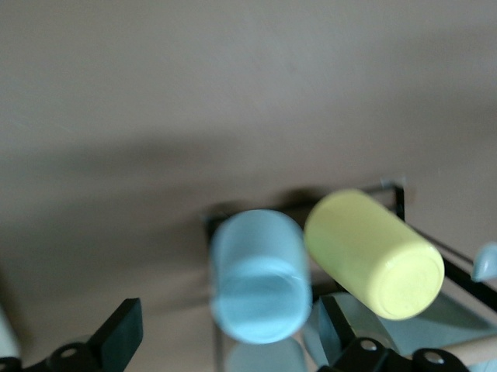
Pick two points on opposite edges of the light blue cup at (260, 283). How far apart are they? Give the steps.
Physical size ≈ 9.0 cm
Edges: (259, 210), (261, 343)
Apparent size = √((261 - 259)² + (343 - 210)²) = 133 px
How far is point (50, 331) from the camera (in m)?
0.335
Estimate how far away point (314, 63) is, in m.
0.303
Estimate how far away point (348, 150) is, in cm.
33.4
